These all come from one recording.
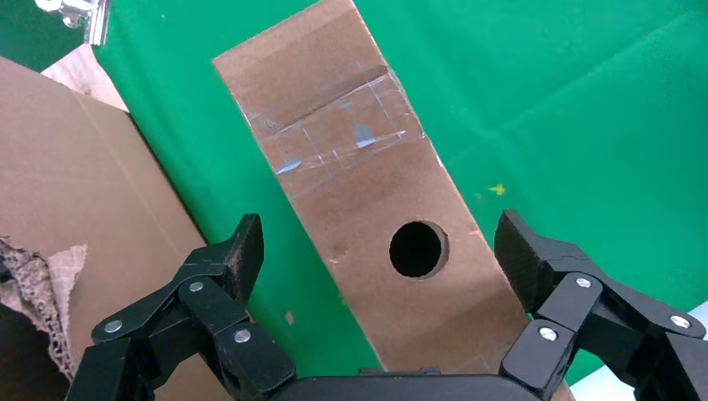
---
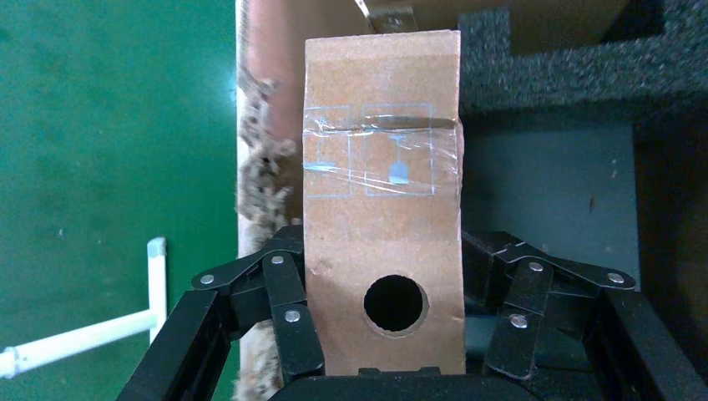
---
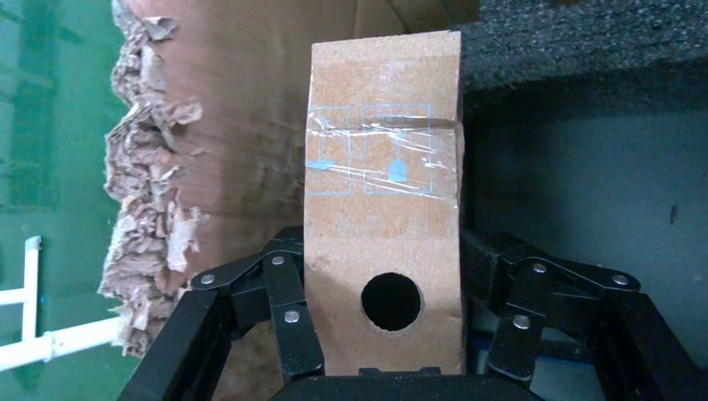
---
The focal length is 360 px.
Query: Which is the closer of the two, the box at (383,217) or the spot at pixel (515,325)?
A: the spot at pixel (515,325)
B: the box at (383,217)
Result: A
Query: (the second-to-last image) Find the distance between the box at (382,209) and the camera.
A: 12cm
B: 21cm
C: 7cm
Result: A
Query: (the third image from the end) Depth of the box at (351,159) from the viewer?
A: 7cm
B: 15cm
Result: B
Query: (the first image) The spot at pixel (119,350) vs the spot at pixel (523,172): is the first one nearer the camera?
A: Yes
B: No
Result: A
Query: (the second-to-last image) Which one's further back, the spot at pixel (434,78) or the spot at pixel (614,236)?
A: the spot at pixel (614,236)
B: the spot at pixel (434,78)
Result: A
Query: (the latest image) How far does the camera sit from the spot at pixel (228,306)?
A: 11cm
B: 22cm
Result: A
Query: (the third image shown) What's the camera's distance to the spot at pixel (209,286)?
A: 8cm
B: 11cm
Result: B
